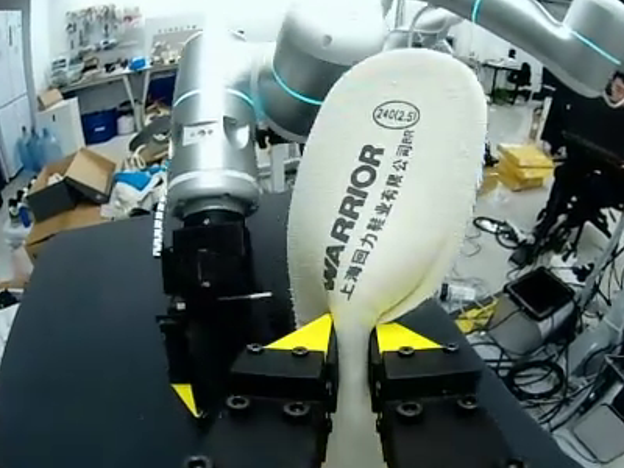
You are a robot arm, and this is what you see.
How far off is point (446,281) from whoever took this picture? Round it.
It's roughly 1.56 m from the lens.
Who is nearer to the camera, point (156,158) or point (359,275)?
The closer one is point (359,275).
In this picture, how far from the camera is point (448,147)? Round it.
Around 0.10 m.
